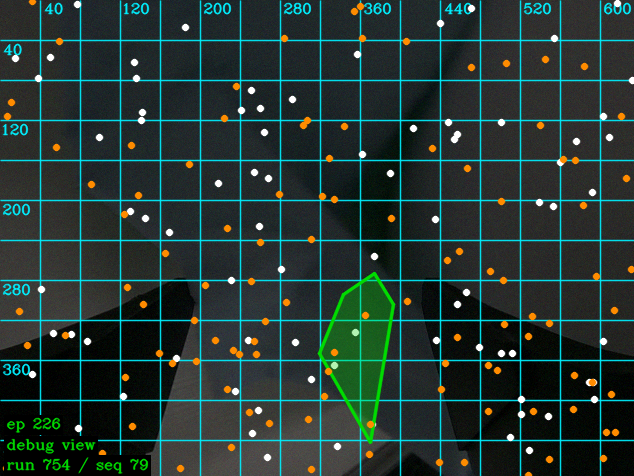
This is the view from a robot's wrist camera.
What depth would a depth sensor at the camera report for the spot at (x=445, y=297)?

0.122 m

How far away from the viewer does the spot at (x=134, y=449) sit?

0.105 m

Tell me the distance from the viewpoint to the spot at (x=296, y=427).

0.370 m

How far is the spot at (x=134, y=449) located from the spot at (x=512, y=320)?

0.106 m

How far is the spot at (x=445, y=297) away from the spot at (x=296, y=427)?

0.302 m

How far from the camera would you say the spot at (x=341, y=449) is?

0.430 m

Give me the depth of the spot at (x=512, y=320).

0.097 m

